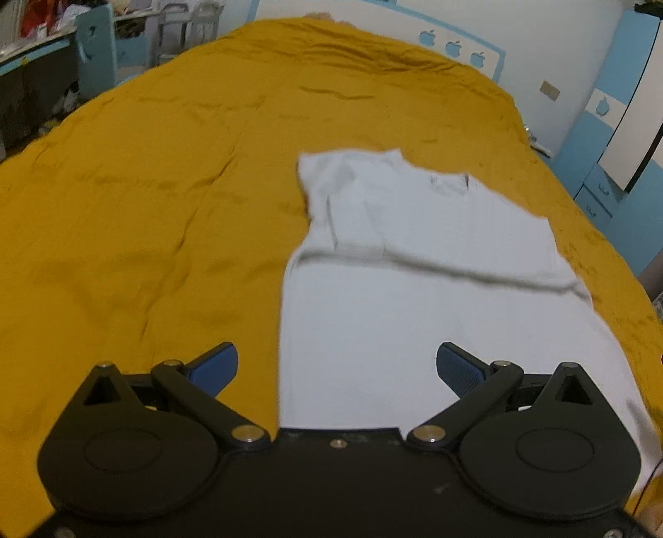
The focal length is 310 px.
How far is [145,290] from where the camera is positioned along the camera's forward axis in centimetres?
21.5

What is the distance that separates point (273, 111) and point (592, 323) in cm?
68.1

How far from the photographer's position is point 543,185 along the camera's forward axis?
756mm

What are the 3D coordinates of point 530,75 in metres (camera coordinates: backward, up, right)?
(-1.384, 1.225, 1.205)

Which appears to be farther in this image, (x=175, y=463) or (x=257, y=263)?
(x=257, y=263)

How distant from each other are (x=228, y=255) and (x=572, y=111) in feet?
7.893

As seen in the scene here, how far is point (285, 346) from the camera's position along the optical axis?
0.216m

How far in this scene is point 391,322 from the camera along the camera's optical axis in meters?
0.256

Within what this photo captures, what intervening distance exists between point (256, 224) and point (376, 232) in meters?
0.132

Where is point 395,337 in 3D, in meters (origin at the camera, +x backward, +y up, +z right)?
(-0.244, -0.055, 0.045)

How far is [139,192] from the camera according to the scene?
0.296 metres

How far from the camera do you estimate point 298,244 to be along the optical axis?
0.315 m

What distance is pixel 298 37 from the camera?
1024mm

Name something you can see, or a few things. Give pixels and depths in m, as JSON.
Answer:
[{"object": "mustard-yellow bedspread", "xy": [145, 206], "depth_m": 0.283}, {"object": "white T-shirt", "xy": [414, 265], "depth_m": 0.326}]

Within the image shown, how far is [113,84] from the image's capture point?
63.7 centimetres

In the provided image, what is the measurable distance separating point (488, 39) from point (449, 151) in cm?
135.3

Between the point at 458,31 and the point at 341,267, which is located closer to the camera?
the point at 341,267

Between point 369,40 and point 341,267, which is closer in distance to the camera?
point 341,267
